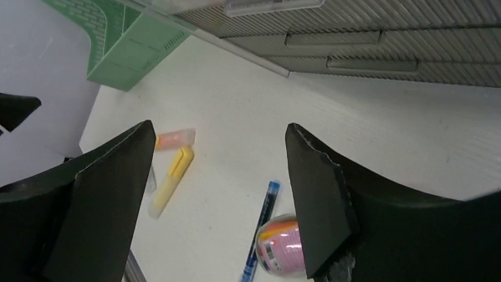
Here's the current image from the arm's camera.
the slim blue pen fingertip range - 24 cm.
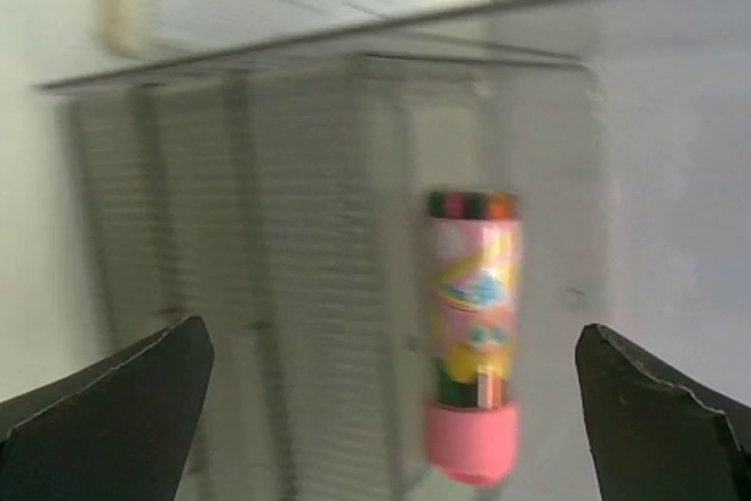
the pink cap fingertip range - 13 cm.
